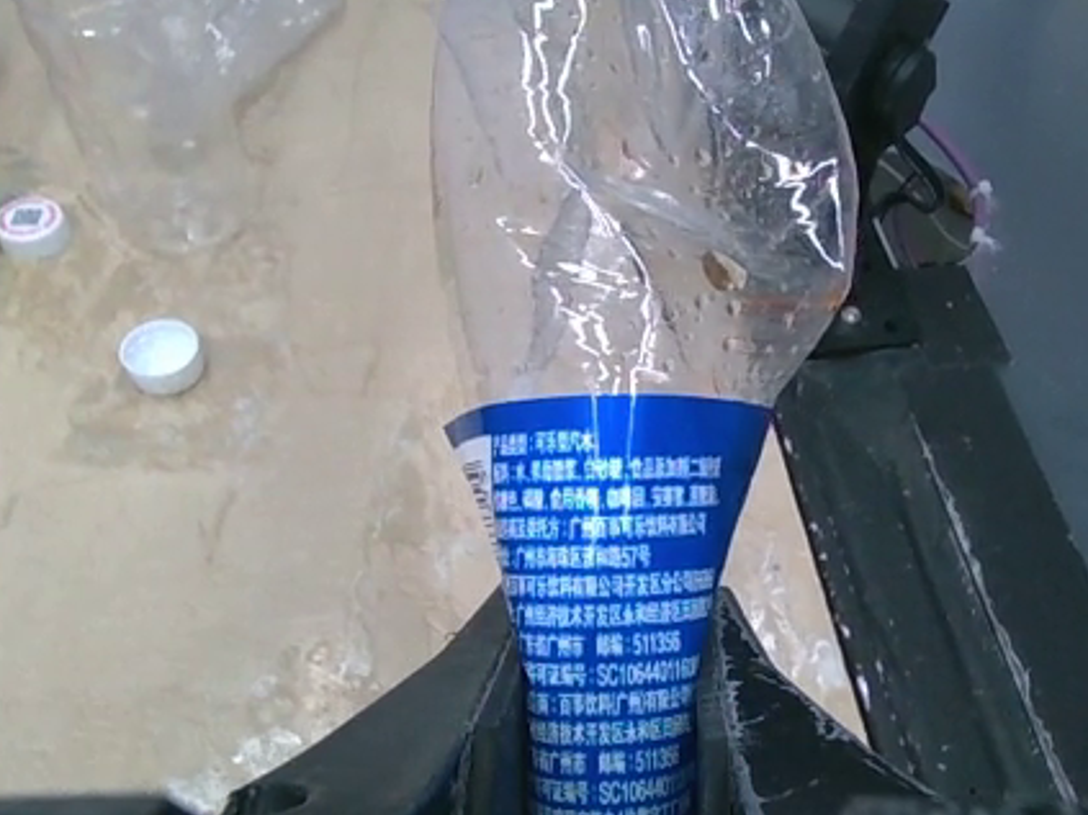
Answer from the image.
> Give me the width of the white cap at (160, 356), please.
3.4 cm
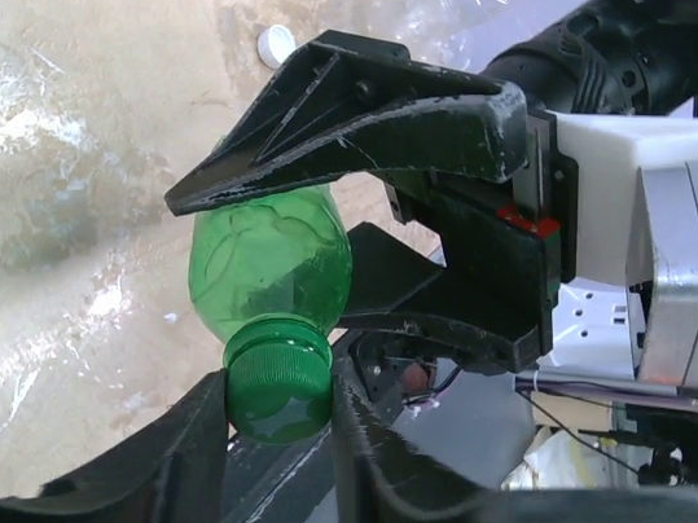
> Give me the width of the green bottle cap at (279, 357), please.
2.8 cm
